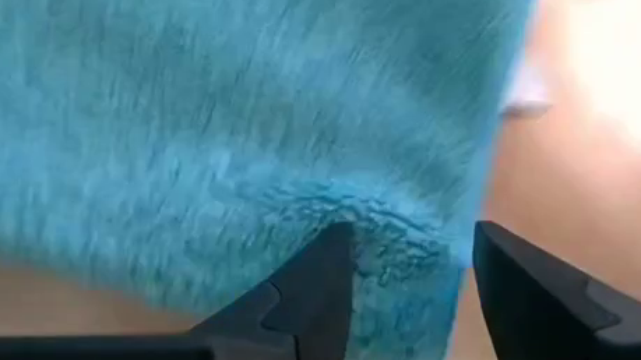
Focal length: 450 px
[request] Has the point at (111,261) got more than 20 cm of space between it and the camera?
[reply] No
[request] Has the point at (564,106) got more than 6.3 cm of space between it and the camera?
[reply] Yes
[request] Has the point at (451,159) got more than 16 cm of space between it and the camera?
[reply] No
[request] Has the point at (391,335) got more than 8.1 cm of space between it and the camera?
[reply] Yes
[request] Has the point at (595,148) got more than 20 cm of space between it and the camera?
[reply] No
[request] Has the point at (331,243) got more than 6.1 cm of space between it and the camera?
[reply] Yes
